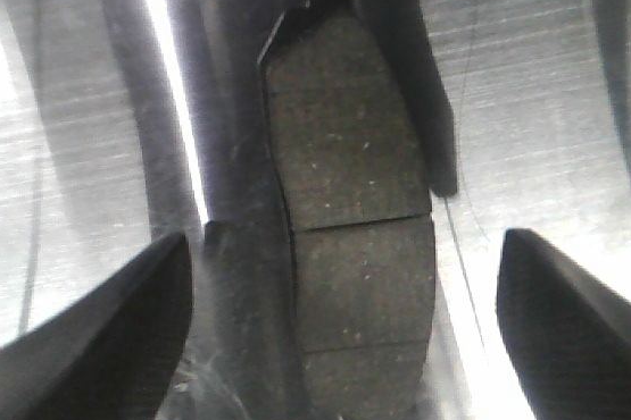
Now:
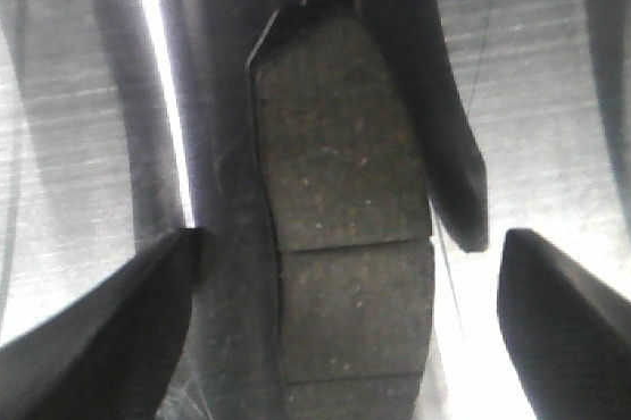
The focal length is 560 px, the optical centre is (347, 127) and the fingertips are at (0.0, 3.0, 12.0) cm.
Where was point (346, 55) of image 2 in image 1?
[346, 49]
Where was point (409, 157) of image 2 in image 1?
[408, 140]
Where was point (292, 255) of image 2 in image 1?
[304, 234]
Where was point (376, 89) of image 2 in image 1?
[375, 79]
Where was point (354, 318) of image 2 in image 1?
[363, 290]
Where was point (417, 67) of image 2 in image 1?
[412, 60]
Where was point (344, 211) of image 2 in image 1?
[350, 191]
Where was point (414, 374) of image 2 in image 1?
[421, 341]
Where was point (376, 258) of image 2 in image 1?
[381, 234]
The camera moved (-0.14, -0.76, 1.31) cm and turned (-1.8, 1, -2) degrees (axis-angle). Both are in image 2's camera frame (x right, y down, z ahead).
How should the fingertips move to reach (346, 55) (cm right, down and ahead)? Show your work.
Match in image 1: (346, 49)
Lens distortion: small
Corrected for the turn = (346, 49) rotated by (1.8, -1, 2) degrees = (339, 31)
Parallax in y = 31 - 55 = -24 px
Pixels from centre = 31 - 127 = -96 px
Depth = (focal length × move down - pixels from centre × move ahead) / parallax = (560 × (-0.76) - (-96) × 1.31) / (-24) = (-425.6 - (-125.76)) / (-24) = -299.84 / (-24) = 12.5 cm
Right of the camera = (x - centre x) × depth / focal length = (346 - 347) × 12.5 / 560 = 0.0 cm
Down from the camera = (y - centre y) × depth / focal length = (55 - 127) × 12.5 / 560 = -1.6 cm
Offset = (right, down, depth) - fingertips = (0.0, -1.6, 12.5) - (0.0, 3.0, 12.0) = (0.0, -4.6, 0.5) cm
Between the fingers? no
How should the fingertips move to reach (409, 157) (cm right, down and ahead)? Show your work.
Match in image 1: (408, 140)
Lens distortion: small
Corrected for the turn = (408, 140) rotated by (1.8, -1, 2) degrees = (398, 124)
Parallax in y = 124 - 157 = -33 px
Pixels from centre = 124 - 127 = -3 px
Depth = (focal length × move down - pixels from centre × move ahead) / parallax = (560 × (-0.76) - (-3) × 1.31) / (-33) = (-425.6 - (-3.93)) / (-33) = -421.67 / (-33) = 12.8 cm
Right of the camera = (x - centre x) × depth / focal length = (409 - 347) × 12.8 / 560 = 1.4 cm
Down from the camera = (y - centre y) × depth / focal length = (157 - 127) × 12.8 / 560 = 0.7 cm
Offset = (right, down, depth) - fingertips = (1.4, 0.7, 12.8) - (0.0, 3.0, 12.0) = (1.4, -2.3, 0.8) cm
Between the fingers? no
